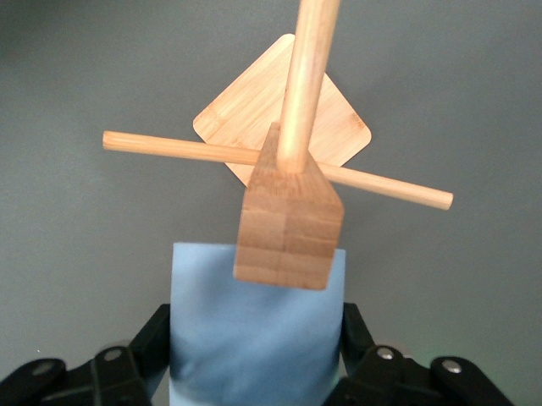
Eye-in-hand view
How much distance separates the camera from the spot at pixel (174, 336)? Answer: roughly 126 millimeters
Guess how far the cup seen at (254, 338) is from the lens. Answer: roughly 120 millimeters
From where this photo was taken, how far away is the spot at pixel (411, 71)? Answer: roughly 387 millimeters
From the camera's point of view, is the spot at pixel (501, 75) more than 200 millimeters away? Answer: yes
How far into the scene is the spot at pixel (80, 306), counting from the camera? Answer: roughly 484 millimeters
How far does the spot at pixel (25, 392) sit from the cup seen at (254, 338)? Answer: roughly 69 millimeters
